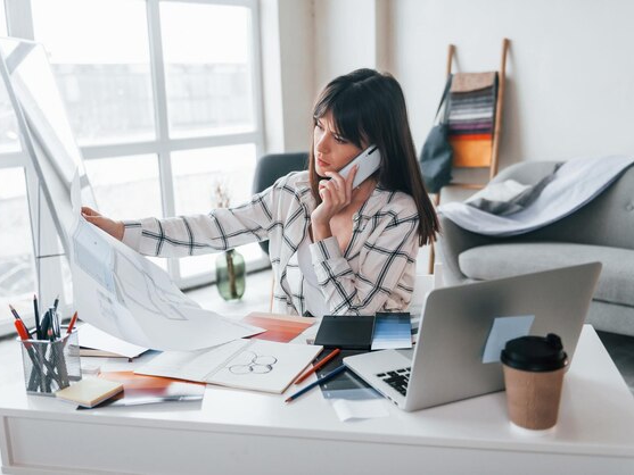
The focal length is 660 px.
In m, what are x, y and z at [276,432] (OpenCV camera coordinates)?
(-0.06, 0.27, 0.90)

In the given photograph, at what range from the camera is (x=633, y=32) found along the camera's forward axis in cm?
319

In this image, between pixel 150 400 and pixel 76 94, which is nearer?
pixel 150 400

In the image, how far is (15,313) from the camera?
3.74 ft

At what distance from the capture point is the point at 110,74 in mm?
3434

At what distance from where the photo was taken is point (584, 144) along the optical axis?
3436mm

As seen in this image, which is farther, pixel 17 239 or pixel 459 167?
pixel 459 167

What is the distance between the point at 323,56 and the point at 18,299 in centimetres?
234

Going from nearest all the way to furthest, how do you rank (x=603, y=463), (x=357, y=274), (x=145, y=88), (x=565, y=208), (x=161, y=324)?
(x=603, y=463), (x=161, y=324), (x=357, y=274), (x=565, y=208), (x=145, y=88)

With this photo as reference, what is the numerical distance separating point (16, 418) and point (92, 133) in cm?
261

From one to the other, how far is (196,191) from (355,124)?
2.57 metres

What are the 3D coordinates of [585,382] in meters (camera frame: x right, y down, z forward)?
(0.42, 0.23, 1.04)

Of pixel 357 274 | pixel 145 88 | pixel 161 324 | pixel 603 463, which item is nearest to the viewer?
pixel 603 463

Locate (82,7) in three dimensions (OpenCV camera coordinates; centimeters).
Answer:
(-117, -115, 329)

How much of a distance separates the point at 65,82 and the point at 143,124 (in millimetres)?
494

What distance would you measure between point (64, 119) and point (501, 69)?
2883 millimetres

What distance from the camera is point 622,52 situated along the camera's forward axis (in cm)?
324

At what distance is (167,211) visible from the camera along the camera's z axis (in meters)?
3.78

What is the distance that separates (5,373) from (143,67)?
1.78m

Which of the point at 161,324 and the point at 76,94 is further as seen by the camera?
the point at 76,94

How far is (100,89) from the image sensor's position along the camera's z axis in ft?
11.1

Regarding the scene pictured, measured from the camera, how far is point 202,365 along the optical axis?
111cm

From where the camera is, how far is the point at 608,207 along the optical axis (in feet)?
9.78
